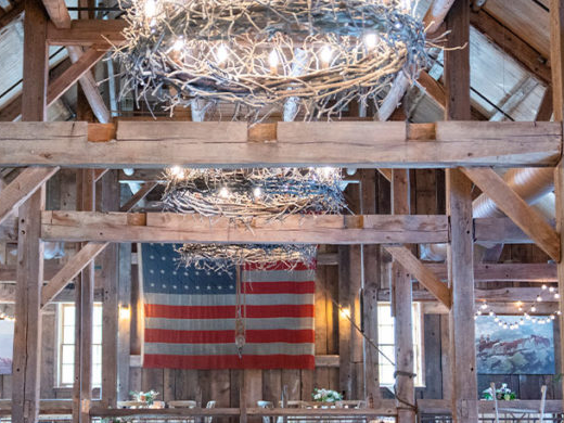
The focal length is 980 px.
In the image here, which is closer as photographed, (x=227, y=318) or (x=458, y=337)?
(x=458, y=337)

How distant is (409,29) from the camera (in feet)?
17.2

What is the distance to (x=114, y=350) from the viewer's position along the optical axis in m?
14.1

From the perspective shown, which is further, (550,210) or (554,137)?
(550,210)

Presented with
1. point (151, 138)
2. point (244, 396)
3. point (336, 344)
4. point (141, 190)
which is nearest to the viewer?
point (151, 138)

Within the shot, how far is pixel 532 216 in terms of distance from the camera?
6481 millimetres

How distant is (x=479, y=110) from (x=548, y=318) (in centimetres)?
567

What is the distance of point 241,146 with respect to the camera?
20.8 feet

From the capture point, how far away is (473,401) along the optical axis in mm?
9094

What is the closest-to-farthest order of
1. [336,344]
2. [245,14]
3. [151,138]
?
[245,14], [151,138], [336,344]

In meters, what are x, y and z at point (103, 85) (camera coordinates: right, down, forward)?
(-2.74, -1.94, 15.03)

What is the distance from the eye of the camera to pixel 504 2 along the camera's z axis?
1174 centimetres

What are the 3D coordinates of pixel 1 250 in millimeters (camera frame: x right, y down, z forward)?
(-4848, 666, 16881)

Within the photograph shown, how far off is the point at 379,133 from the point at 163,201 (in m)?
4.06

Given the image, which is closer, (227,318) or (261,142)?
(261,142)

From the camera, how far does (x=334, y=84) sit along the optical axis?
580 cm

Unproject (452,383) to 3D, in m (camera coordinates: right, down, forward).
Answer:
(1.59, 1.60, 9.24)

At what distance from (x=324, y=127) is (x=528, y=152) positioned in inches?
51.6

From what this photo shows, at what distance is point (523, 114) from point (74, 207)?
25.2 ft

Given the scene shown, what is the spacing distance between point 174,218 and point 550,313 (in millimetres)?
11604

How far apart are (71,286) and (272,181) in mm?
9987

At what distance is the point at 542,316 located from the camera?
19.6 metres

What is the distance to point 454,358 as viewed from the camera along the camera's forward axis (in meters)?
9.17
